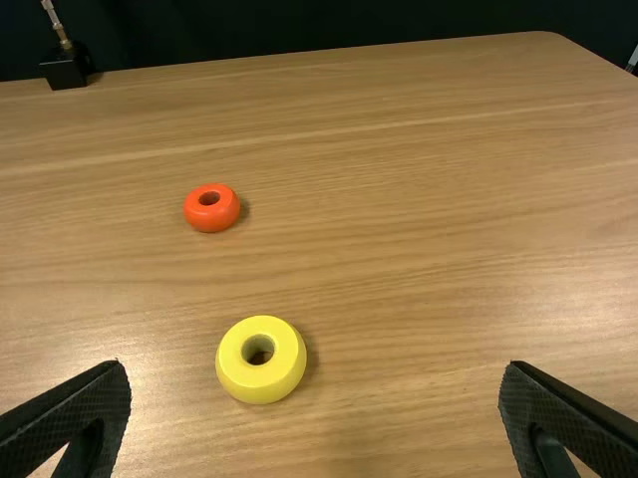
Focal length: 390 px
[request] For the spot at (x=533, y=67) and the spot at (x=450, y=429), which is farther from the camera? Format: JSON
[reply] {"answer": "spot at (x=533, y=67)"}
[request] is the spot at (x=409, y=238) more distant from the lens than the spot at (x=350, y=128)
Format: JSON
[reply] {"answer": false}
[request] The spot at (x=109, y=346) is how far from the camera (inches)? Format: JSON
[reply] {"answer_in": 9.3}
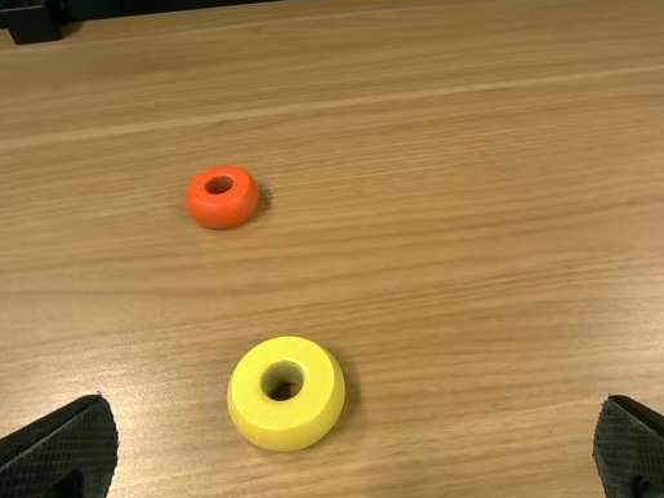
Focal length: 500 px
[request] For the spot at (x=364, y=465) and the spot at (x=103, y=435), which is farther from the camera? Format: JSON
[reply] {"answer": "spot at (x=364, y=465)"}
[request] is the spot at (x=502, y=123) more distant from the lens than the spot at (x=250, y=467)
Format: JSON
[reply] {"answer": true}
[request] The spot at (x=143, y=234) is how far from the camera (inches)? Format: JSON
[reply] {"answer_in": 12.1}
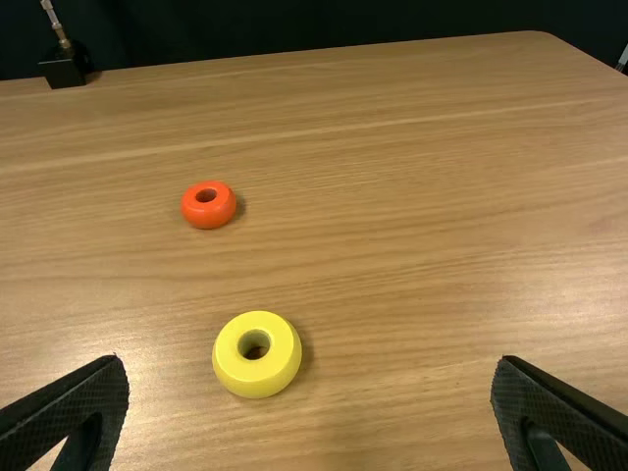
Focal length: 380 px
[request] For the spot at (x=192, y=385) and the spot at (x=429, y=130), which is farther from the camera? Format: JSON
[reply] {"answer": "spot at (x=429, y=130)"}
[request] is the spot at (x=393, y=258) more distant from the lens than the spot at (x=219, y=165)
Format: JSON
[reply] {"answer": false}
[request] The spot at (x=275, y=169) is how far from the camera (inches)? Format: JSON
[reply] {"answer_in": 14.0}
